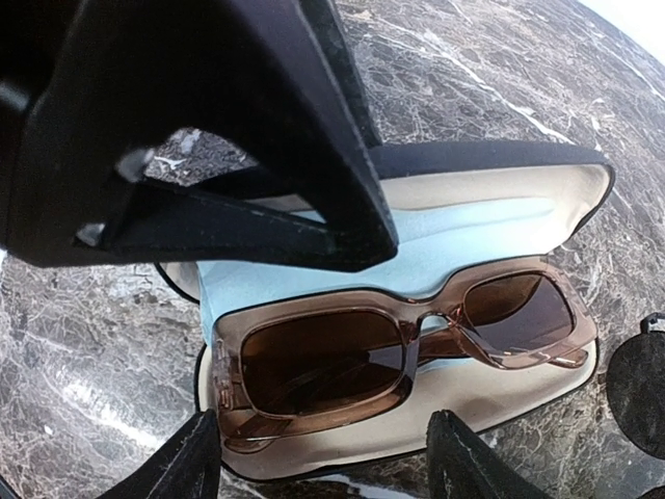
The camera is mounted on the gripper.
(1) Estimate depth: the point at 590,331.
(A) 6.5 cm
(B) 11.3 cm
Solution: (B)
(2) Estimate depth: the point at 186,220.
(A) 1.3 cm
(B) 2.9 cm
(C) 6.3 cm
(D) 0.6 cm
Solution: (C)
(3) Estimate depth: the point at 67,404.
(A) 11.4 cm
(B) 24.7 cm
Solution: (A)
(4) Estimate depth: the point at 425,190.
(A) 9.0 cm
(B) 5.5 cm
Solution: (A)
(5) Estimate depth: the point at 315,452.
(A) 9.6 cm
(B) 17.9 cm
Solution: (A)
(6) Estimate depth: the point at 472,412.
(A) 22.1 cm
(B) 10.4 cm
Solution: (B)
